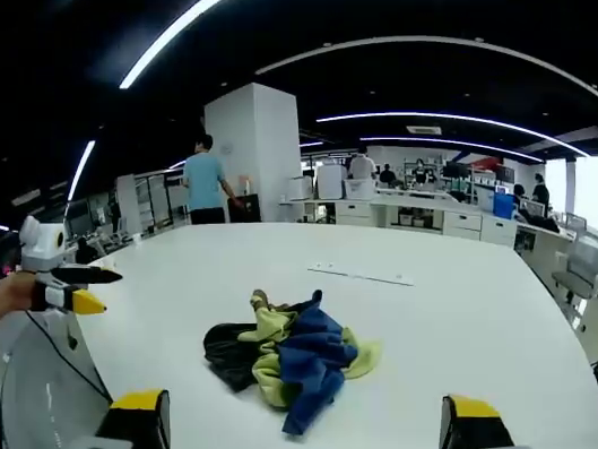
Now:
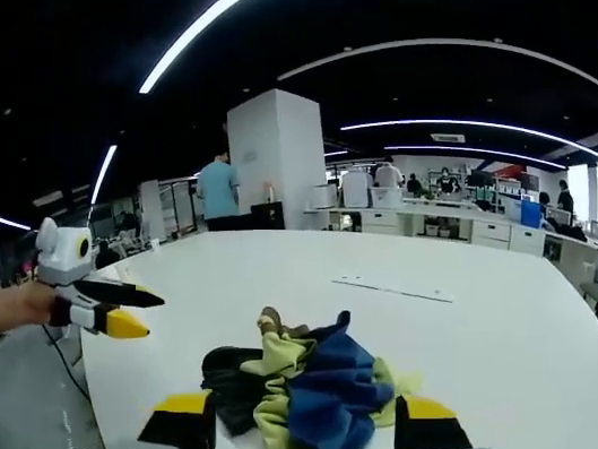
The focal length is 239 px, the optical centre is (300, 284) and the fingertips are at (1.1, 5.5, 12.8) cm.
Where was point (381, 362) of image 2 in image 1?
[348, 330]
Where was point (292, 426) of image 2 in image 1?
[283, 376]
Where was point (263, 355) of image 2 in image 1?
[257, 326]
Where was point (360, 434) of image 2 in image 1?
[332, 382]
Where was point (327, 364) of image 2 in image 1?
[306, 329]
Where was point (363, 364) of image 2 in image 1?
[333, 330]
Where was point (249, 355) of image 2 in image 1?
[244, 328]
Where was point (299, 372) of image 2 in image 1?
[285, 337]
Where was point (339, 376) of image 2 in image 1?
[315, 337]
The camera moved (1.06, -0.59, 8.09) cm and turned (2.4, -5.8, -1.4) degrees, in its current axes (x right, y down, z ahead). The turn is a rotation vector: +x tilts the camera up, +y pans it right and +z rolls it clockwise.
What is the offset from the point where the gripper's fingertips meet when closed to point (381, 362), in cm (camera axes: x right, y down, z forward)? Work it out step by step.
In image 1: (348, 330)
Lens distortion: too large to triangulate
Depth ≈ 26.6 cm
Right of the camera ≈ 9.7 cm
Down from the camera ≈ 9.4 cm
From the fingertips = (right, down, depth) − fingertips = (9.7, 9.4, 26.6) − (1.1, 5.5, 12.8) = (8.6, 3.9, 13.8) cm
Between the fingers? no
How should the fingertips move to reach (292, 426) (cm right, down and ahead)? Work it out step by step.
In image 1: (283, 376)
Lens distortion: too large to triangulate
Depth ≈ 17.7 cm
Right of the camera ≈ -0.7 cm
Down from the camera ≈ 12.1 cm
From the fingertips = (right, down, depth) − fingertips = (-0.7, 12.1, 17.7) − (1.1, 5.5, 12.8) = (-1.8, 6.6, 4.9) cm
Between the fingers? no
